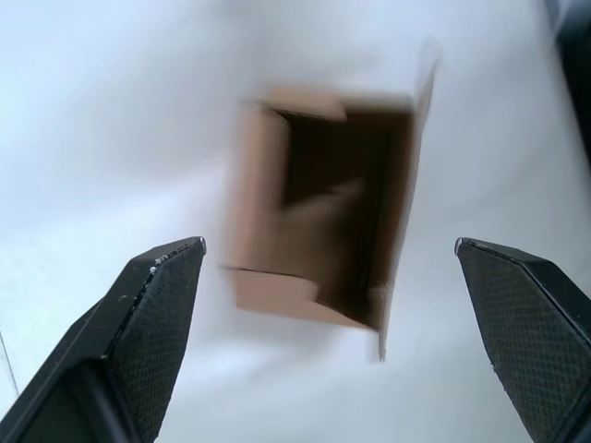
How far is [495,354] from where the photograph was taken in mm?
82

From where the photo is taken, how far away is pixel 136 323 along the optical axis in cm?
6.2

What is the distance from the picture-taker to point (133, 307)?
6.2 cm

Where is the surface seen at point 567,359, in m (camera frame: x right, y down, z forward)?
(0.046, 0.023, 0.061)

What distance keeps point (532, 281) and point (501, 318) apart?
0.013 meters

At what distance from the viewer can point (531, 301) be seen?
69 millimetres

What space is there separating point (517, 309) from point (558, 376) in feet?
0.046

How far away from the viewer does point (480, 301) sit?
0.090m

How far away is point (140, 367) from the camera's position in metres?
0.063

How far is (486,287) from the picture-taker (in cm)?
8.6

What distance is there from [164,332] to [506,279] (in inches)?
2.84

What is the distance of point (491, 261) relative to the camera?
8.4 centimetres

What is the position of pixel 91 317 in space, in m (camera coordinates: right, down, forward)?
(-0.037, 0.017, 0.065)

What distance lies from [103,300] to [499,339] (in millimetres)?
83

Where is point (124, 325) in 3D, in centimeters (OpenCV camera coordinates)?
(-2.8, 1.7, 5.9)

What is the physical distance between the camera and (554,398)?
63mm

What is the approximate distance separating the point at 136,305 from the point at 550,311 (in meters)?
0.073

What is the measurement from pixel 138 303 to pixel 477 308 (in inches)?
3.11
